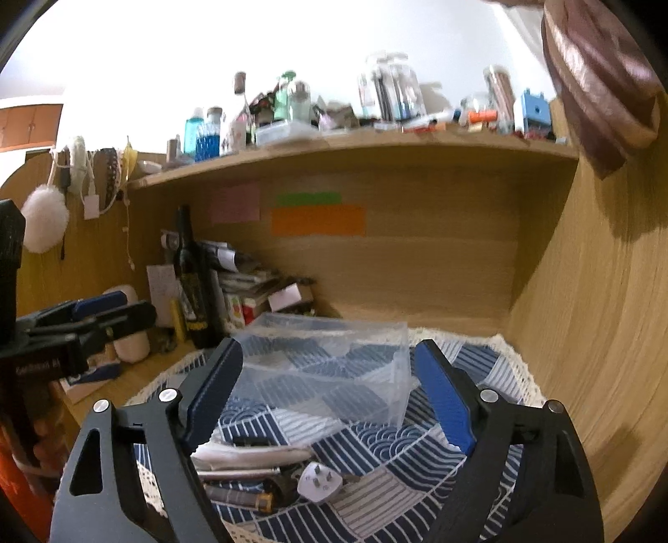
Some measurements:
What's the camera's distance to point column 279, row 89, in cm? roughly 40 cm
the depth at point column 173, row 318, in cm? roughly 49 cm
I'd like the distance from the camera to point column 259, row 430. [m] roughly 0.28 m
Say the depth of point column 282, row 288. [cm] roughly 51 cm
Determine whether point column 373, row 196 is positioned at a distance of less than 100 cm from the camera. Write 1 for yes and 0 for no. 1
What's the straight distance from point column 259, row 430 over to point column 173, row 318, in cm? roughly 35 cm
